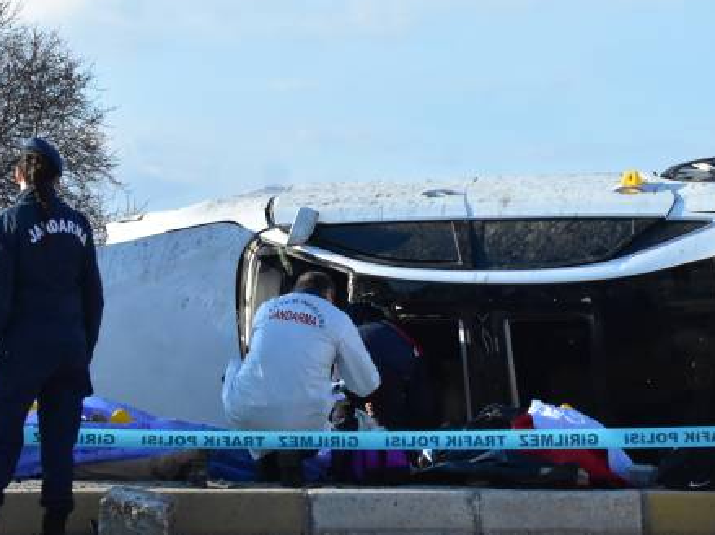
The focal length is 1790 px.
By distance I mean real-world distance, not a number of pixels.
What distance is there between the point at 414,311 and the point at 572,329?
36.3 inches

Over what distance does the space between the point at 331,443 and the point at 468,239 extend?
72.7 inches

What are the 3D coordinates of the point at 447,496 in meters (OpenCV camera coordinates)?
(0.42, 1.07, 8.37)

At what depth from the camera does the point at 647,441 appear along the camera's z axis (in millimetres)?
8726

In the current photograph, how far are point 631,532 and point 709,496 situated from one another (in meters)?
0.40

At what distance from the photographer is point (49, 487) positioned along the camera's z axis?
7.65 meters

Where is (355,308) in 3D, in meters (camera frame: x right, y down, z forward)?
(-0.01, 0.24, 10.41)

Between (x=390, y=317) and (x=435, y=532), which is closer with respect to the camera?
(x=435, y=532)

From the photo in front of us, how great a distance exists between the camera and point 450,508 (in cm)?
835

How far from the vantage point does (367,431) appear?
9.38 meters

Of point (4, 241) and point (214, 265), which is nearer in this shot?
point (4, 241)

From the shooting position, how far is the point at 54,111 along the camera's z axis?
2589 centimetres

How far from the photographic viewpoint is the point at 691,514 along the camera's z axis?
8293mm

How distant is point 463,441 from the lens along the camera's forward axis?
8.71m

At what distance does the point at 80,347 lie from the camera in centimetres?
769

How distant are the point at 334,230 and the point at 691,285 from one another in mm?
2132

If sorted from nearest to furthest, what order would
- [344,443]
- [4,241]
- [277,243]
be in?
[4,241] → [344,443] → [277,243]

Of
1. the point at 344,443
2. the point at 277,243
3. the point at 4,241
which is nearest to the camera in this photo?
the point at 4,241

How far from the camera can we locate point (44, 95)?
25850 mm

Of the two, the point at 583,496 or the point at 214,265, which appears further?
the point at 214,265

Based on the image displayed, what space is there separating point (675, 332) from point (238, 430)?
8.21ft

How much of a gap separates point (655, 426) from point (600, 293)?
82 centimetres

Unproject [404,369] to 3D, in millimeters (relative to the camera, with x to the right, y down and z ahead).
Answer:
(265, 574, 10022)
